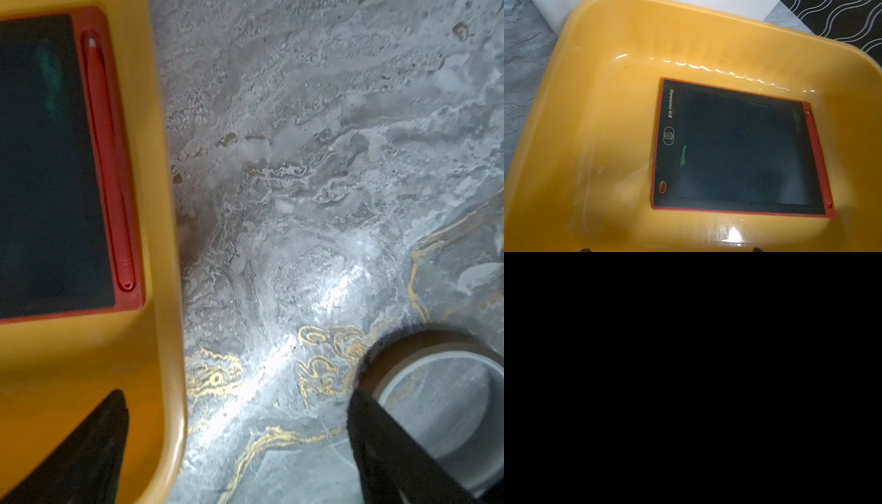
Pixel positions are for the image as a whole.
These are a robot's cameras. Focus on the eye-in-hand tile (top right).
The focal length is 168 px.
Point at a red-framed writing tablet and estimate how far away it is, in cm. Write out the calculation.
Position in the image: (738, 148)
Edges: (742, 212), (748, 92)
Apparent size = √((748 − 742)² + (212 − 92)²) = 120 px
Actual size ≈ 12.6 cm
Distance from the camera = focal length × actual size / apparent size = 168 × 12.6 / 120 = 17.6 cm
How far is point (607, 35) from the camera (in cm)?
16.7
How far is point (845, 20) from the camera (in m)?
0.291
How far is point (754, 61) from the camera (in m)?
0.201
